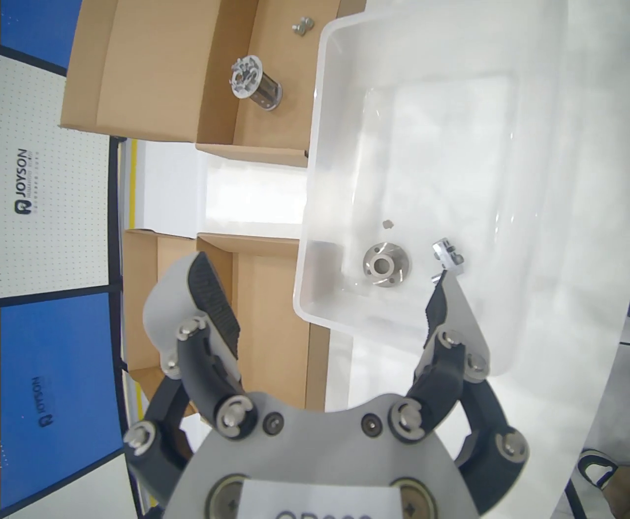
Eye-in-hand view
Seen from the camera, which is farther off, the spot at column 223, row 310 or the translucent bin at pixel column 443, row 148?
Of the spot at column 223, row 310 and the translucent bin at pixel column 443, row 148, the one sitting further away is the translucent bin at pixel column 443, row 148.
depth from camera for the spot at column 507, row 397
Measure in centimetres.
Judging by eye, the spot at column 507, row 397 is 23.9 centimetres from the camera.
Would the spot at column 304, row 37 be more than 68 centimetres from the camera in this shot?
nope
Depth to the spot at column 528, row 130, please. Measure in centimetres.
From the lens, the spot at column 528, row 130 is about 21.7 centimetres away.
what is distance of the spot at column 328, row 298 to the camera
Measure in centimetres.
From the viewpoint of this photo, the spot at column 328, row 298 is 28.8 centimetres away.
